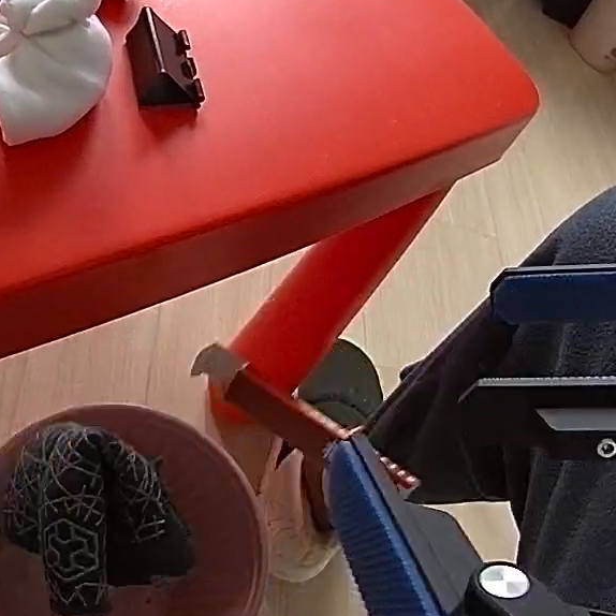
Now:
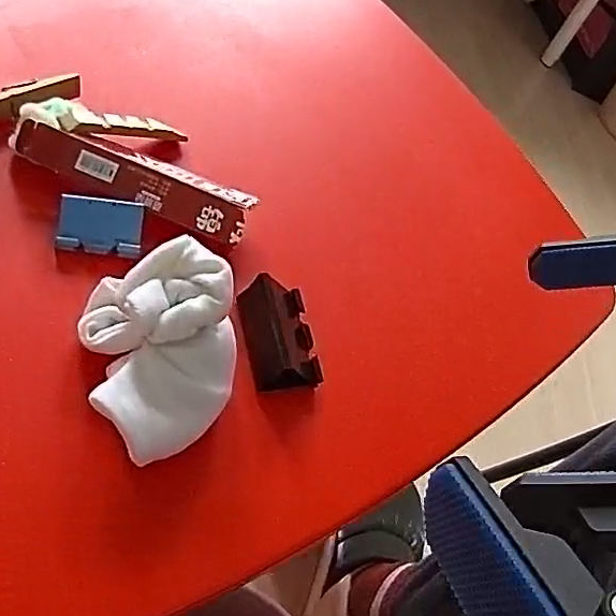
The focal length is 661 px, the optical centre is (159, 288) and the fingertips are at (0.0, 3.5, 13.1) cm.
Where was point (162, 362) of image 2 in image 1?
[35, 51]
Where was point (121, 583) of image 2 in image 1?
out of view
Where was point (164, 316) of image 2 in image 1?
[37, 8]
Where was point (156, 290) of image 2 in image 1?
out of view
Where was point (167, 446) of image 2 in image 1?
[39, 126]
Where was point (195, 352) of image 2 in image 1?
[67, 43]
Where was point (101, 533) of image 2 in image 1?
out of view
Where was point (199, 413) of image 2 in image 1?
[70, 97]
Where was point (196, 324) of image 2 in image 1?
[68, 16]
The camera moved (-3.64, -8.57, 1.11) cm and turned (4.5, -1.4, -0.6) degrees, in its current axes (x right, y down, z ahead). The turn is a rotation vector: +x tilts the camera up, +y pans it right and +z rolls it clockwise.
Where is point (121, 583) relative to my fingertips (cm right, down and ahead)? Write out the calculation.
Match in image 1: out of view, so can't triangulate
Depth by eye ≈ 18.6 cm
Right of the camera ≈ -1.2 cm
Down from the camera ≈ 8.9 cm
Offset = (right, down, depth) − fingertips = (-1.2, 8.9, 18.6) − (0.0, 3.5, 13.1) = (-1.2, 5.4, 5.5) cm
Between the fingers? no
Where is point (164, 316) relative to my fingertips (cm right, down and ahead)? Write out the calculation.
Match in image 1: (37, 8)
Lens distortion: too large to triangulate
Depth by eye ≈ 20.0 cm
Right of the camera = (x − centre x) × depth ÷ focal length = (164 − 159) × 20.0 ÷ 661 = 0.2 cm
Down from the camera = (y − centre y) × depth ÷ focal length = (316 − 288) × 20.0 ÷ 661 = 0.8 cm
Offset = (right, down, depth) − fingertips = (0.2, 0.8, 20.0) − (0.0, 3.5, 13.1) = (0.2, -2.7, 6.9) cm
Between the fingers? no
